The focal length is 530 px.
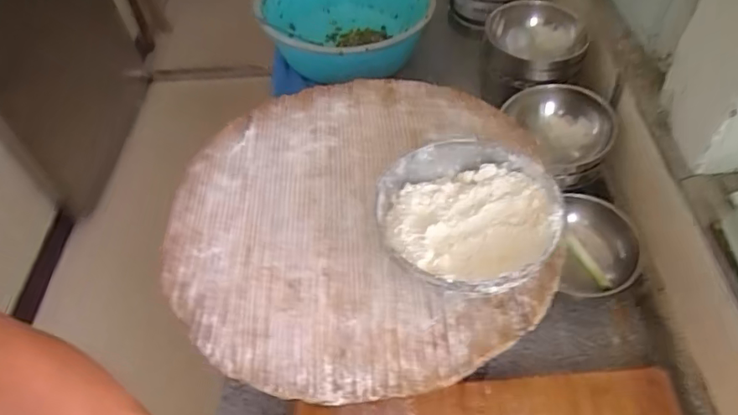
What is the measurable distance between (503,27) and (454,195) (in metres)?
0.34

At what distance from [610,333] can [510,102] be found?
12.37 inches

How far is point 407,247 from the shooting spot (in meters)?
0.47

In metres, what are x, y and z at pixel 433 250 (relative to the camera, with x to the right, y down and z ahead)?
(0.059, 0.038, 0.480)

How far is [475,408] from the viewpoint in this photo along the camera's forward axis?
54.6 cm

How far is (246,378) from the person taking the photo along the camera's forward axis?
0.49 meters

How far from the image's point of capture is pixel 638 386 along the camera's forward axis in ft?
1.75

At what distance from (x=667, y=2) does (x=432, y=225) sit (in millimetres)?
402

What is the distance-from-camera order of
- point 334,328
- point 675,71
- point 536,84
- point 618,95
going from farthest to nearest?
1. point 536,84
2. point 618,95
3. point 675,71
4. point 334,328

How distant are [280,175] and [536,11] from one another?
0.43 m

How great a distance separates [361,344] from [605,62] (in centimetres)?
48.7

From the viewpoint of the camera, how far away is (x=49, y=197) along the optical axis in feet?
4.98

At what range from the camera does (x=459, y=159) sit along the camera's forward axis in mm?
547

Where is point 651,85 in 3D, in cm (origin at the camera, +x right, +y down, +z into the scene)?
(34.0, -14.8, 61.7)

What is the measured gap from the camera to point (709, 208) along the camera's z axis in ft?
1.66

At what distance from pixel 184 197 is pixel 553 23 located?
1.780 feet

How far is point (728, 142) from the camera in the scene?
50.0 cm

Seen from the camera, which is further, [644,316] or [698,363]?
[644,316]

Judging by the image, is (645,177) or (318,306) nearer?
(318,306)

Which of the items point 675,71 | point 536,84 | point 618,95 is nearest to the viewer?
point 675,71

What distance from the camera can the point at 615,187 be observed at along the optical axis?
0.64 m

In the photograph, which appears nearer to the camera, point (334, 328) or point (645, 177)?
point (334, 328)

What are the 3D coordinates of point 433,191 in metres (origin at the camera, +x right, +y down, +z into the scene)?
(0.065, -0.016, 0.535)
